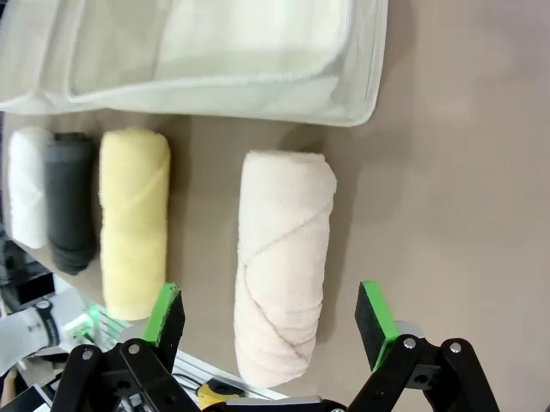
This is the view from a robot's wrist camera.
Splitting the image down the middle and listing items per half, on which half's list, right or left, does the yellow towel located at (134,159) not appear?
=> right
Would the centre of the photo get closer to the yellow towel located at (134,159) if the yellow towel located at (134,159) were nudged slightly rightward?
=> yes
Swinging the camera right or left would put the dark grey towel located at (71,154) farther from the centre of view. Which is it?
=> right
